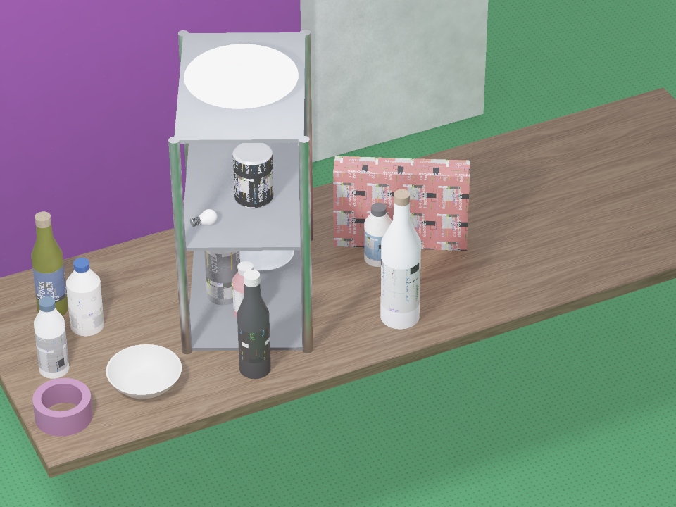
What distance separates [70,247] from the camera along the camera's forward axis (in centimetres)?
563.2

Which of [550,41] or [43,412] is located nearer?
[43,412]

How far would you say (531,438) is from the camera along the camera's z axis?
516.5 centimetres

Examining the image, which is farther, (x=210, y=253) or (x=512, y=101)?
(x=512, y=101)

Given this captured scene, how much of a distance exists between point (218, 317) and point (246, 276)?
0.900ft

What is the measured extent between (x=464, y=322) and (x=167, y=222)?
4.706 feet

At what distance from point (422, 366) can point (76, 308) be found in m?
1.19

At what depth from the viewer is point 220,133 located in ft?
13.49

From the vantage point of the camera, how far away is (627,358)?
17.629ft

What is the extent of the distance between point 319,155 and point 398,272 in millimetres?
1634

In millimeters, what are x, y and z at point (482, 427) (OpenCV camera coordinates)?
(326, 394, 5193)

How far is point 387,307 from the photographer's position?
4437 mm

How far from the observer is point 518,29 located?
21.205 ft

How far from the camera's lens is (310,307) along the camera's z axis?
170.72 inches

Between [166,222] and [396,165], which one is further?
[166,222]

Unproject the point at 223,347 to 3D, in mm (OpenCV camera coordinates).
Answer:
(-220, 181, 4408)

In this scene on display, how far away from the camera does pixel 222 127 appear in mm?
4127
